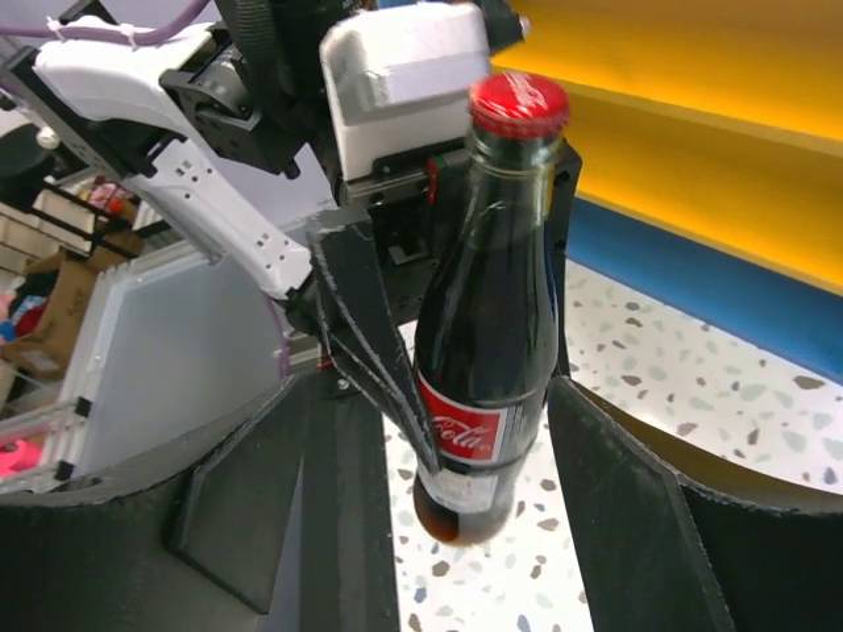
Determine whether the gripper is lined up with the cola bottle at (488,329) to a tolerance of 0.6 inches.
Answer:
nope
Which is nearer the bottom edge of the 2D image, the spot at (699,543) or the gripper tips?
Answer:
The spot at (699,543) is nearer the bottom of the 2D image than the gripper tips.
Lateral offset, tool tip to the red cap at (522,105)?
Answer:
That's 1.0 inches to the right.
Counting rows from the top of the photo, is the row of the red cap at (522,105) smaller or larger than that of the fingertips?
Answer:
The row number is smaller for the red cap at (522,105).
